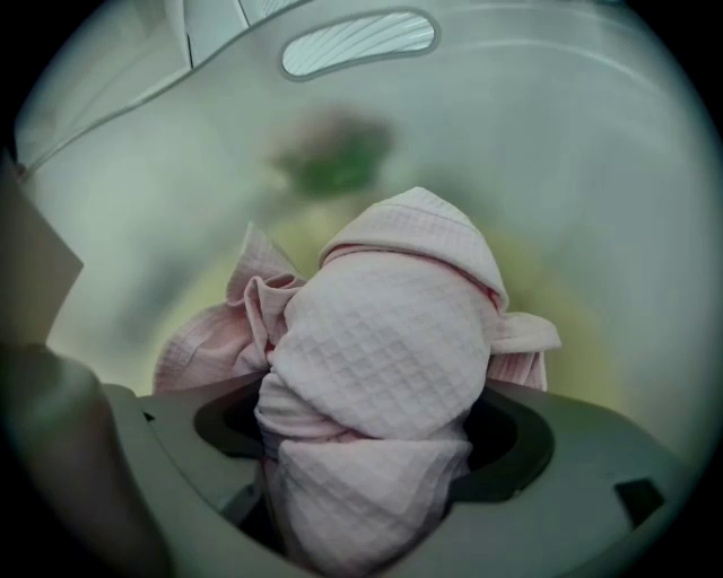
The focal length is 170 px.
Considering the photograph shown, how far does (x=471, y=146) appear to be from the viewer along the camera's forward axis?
0.509 ft
